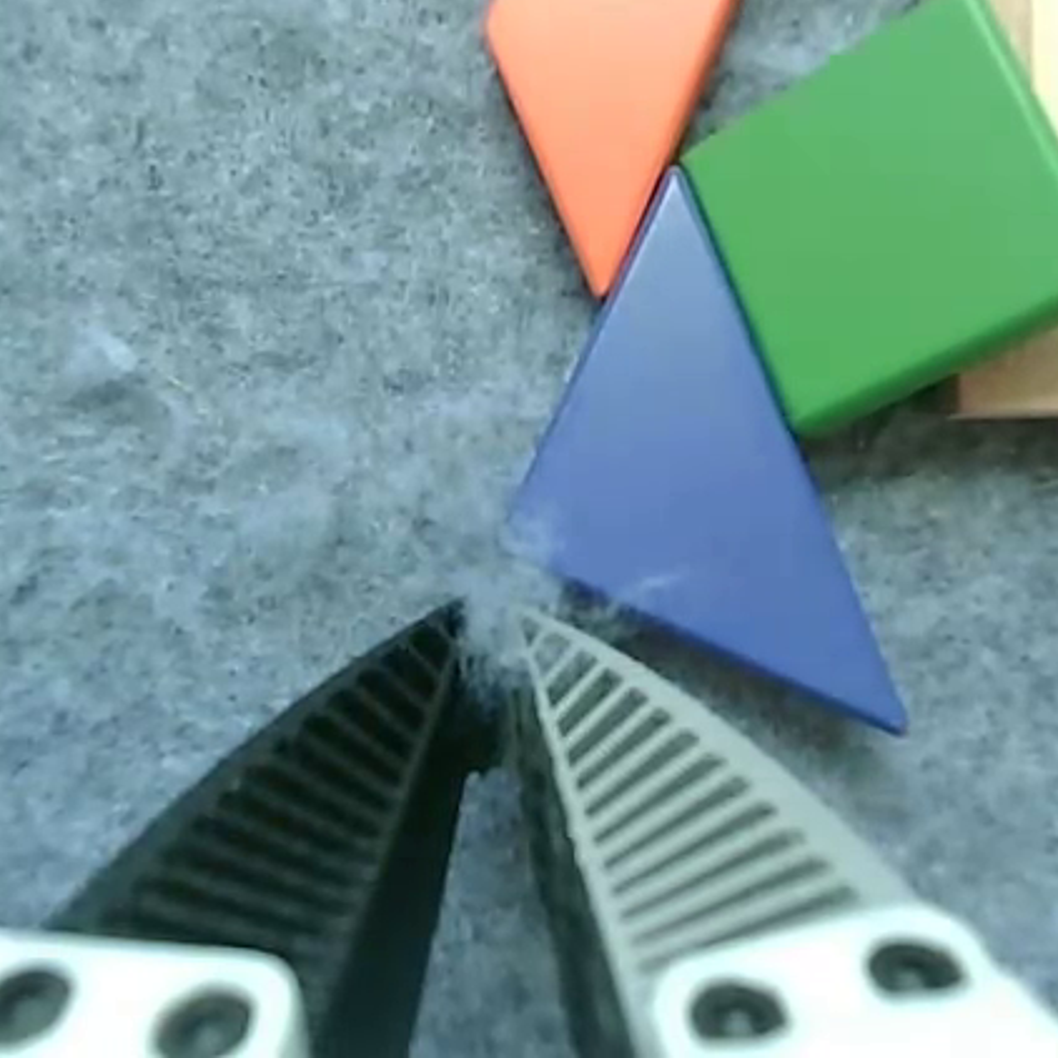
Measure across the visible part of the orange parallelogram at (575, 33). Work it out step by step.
True size ~ 2.6 cm
Edges: (492, 0), (706, 87)
Size in the image = sqrt((706 - 492)**2 + (87 - 0)**2) = 231 px
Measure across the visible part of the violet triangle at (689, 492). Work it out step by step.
True size ~ 3.0 cm
Edges: (537, 557), (798, 446)
Size in the image = sqrt((798 - 537)**2 + (557 - 446)**2) = 284 px
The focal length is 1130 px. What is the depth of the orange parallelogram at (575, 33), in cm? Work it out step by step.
Depth = focal length * true size / size in the image = 1130 * 2.6 / 231 = 12.7 cm
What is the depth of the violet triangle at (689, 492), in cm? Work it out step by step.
Depth = focal length * true size / size in the image = 1130 * 3.0 / 284 = 11.9 cm
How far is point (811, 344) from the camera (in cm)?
11.9
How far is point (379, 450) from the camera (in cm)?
13.4
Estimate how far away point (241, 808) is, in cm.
9.4
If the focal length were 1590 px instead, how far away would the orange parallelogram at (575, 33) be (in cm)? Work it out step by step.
Depth = focal length * true size / size in the image = 1590 * 2.6 / 231 = 17.9 cm
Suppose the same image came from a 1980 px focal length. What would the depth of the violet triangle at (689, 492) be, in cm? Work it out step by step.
Depth = focal length * true size / size in the image = 1980 * 3.0 / 284 = 20.9 cm
